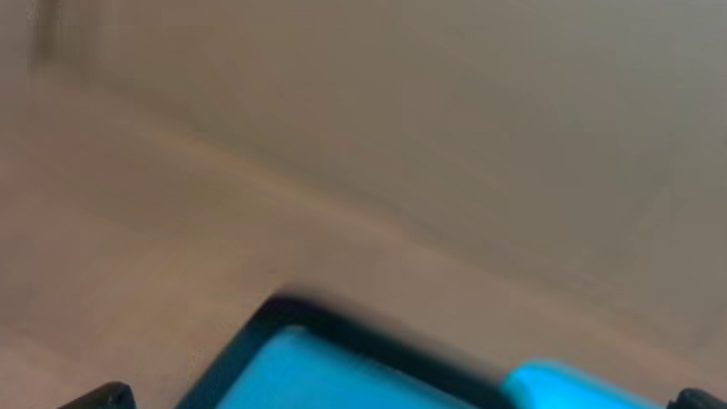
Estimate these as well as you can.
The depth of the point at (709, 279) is 579 mm.
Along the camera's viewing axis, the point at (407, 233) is 615 mm out.
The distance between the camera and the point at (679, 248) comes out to 578 mm.
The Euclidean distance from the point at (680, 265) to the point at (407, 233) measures 310 mm.
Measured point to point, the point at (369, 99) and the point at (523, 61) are 173 mm apart.
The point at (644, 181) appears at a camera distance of 566 mm.
